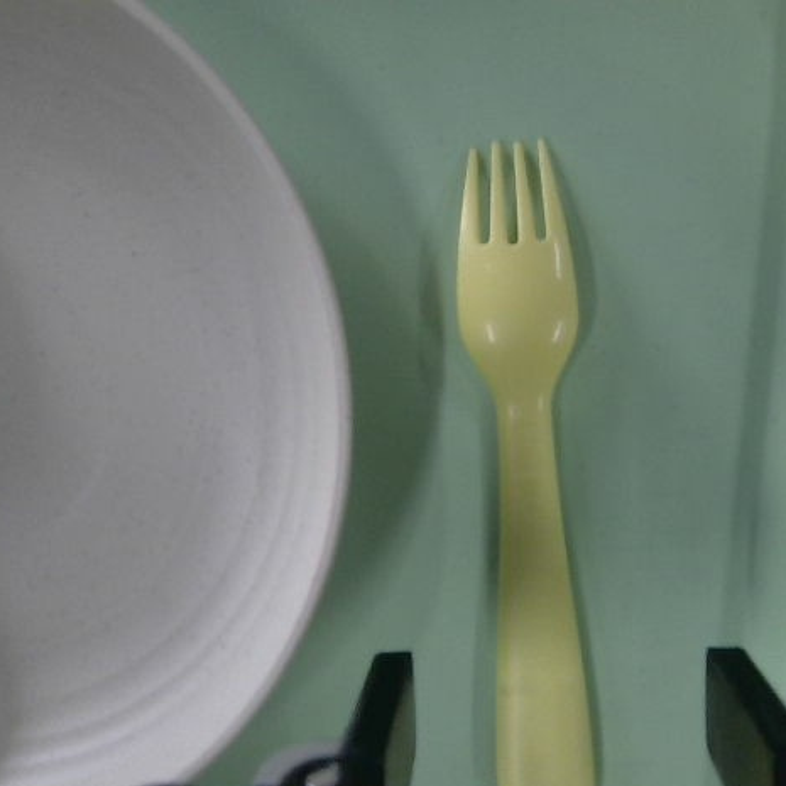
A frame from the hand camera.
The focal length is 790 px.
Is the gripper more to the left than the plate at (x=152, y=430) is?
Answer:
No.
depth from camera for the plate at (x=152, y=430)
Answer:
18.0 centimetres.
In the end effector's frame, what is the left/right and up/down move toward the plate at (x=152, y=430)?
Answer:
Left by 9.2 centimetres, then up by 5.1 centimetres.
